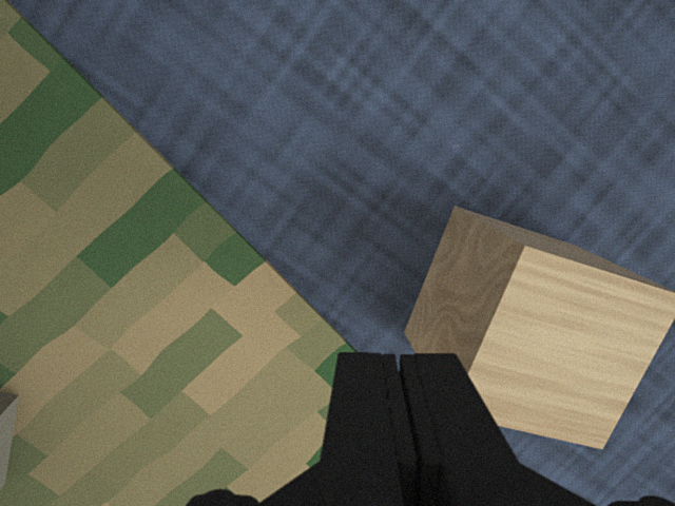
the depth at pixel 529,333? Measure in centimetres. Return JSON.
Answer: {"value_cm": 10.5}
depth from camera for pixel 424,230
Measure in centimetres. Return JSON.
Answer: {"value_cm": 13.9}
How far is the block at 540,326 from pixel 66,58? Measure in centimetres. Return JSON.
Answer: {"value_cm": 12.8}
Order pixel 234,491 and the block at 540,326 by distance to the camera: which is closest? Return JSON.
Answer: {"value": "block at 540,326"}
Distance of pixel 415,179 from camera < 30 cm? Return JSON.
Answer: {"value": true}
If I'm looking through this camera, how far away is pixel 235,119? Measure in centimetres. Return JSON.
Answer: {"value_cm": 12.4}
how far away is pixel 231,479 from the camera in this shot
Measure in centimetres. Return JSON.
Answer: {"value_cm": 15.4}
quick q: pixel 66,58 under 6 cm from the cam? Return JSON.
Answer: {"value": false}
